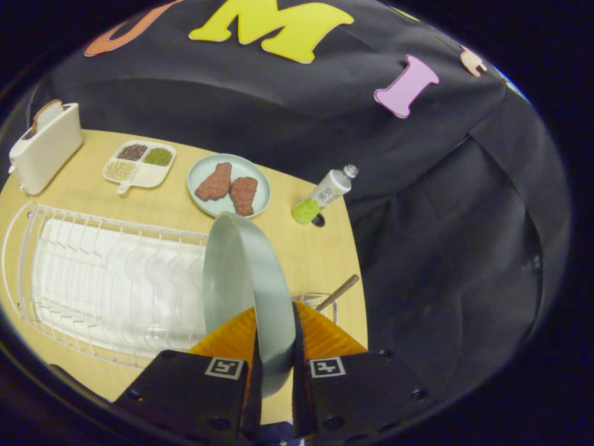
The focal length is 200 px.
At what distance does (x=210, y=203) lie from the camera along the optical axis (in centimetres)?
41.9

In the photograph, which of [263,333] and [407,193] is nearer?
[263,333]

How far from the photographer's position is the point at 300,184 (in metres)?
0.66

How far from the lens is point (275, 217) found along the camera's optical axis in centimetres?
51.3

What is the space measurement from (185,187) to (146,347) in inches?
15.77

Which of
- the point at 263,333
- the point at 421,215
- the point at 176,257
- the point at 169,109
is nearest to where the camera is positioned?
the point at 263,333

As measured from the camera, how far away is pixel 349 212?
3.201 ft

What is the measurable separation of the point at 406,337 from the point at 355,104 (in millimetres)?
1030

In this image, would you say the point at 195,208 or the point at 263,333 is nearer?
the point at 263,333

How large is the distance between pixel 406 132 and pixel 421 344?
3.162 ft

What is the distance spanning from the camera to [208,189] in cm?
41.7

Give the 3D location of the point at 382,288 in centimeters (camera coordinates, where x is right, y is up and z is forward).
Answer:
(39.7, -33.6, 81.0)

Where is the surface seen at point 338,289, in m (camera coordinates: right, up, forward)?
(0.071, -0.125, 0.310)

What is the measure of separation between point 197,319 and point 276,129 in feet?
1.96

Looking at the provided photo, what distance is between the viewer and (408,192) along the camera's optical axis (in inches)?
31.55

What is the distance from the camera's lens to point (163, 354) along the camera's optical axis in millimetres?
56

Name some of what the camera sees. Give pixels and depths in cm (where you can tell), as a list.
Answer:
- white wire dish rack (106, 285)
- wooden table (304, 248): 50.7 cm
- wooden spoon handle (340, 291): 30.7 cm
- tilted bottle (323, 193): 43.9 cm
- white toaster (45, 147)
- pale green plate (248, 272)

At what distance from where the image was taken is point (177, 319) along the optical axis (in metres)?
0.25
